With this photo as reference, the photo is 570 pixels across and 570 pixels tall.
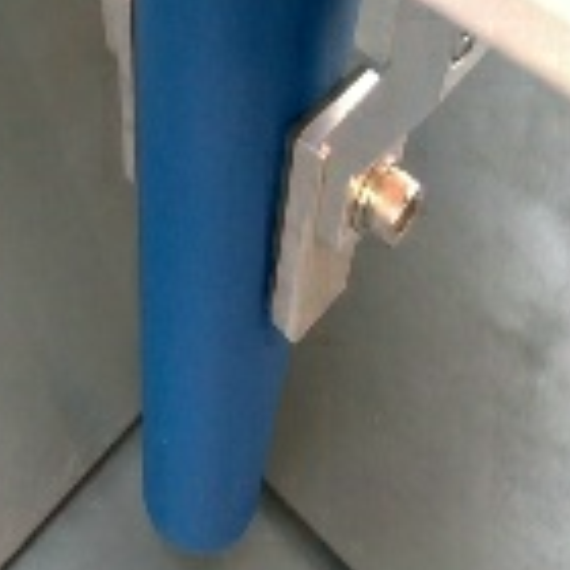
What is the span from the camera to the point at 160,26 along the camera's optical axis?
11.9 centimetres

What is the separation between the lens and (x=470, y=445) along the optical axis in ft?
0.755

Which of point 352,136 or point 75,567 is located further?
point 75,567

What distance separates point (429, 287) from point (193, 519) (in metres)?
0.106

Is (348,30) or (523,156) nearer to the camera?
(348,30)

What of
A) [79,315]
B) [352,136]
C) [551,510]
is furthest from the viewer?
[79,315]

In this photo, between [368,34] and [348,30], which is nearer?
[348,30]

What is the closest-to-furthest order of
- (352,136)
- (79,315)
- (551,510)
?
1. (352,136)
2. (551,510)
3. (79,315)

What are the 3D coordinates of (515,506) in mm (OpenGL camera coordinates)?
(77, -56, -224)

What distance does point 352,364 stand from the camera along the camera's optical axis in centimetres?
24.6

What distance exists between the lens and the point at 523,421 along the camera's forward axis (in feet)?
0.742

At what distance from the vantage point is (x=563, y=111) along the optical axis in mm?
234

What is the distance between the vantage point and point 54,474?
23.3 cm

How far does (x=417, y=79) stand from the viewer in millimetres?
118

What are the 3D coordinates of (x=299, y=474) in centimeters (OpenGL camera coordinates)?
(0.5, -5.5, -24.9)

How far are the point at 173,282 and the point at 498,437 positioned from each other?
0.132 m

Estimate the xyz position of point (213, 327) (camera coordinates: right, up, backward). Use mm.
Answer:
(-18, -8, -155)

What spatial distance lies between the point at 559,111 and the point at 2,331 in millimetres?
202

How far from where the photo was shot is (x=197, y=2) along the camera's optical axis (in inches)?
4.44

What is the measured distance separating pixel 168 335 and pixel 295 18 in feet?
0.232

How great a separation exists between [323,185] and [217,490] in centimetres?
9.5

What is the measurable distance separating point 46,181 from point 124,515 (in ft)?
0.337

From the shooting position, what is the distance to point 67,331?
0.782 ft
